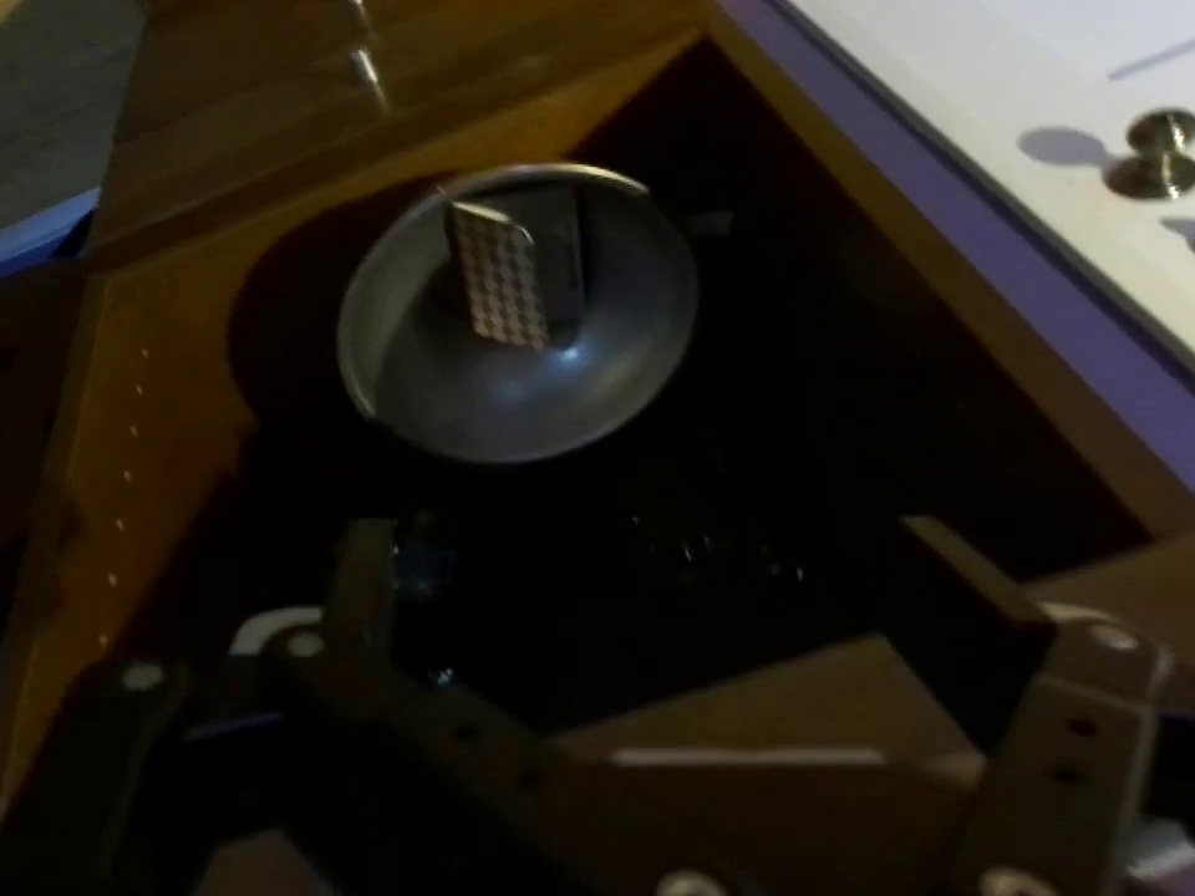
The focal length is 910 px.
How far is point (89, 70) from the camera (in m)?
1.46
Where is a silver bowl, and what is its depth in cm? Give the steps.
Pixel: (493, 402)
Endpoints: (340, 314), (695, 314)
Size in the image = 695 − 340 = 355 px
Real size ≈ 19.1 cm
Distance from the camera = focal length × real size ÷ size in the image = 910 × 19.1 ÷ 355 = 49.0 cm
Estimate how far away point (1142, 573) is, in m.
0.20
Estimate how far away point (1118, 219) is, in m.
0.81
